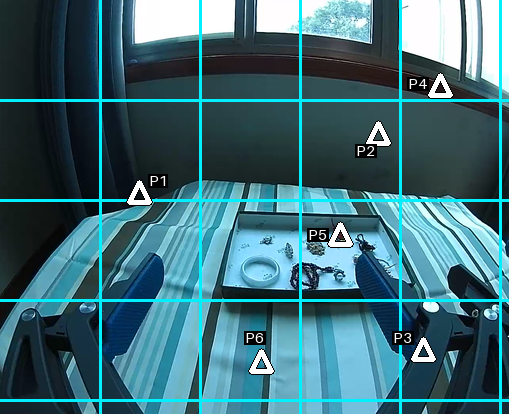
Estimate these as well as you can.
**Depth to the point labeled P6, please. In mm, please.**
Depth: 286 mm.

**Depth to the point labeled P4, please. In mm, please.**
It's 682 mm away.

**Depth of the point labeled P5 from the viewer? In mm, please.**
I'd estimate 501 mm.

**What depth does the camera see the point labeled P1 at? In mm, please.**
Roughly 1010 mm.

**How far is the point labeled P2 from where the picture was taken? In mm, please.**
The depth is 843 mm.

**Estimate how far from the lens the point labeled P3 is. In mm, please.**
It's about 48 mm away.

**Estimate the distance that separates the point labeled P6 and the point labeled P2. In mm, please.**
I get 891 mm.

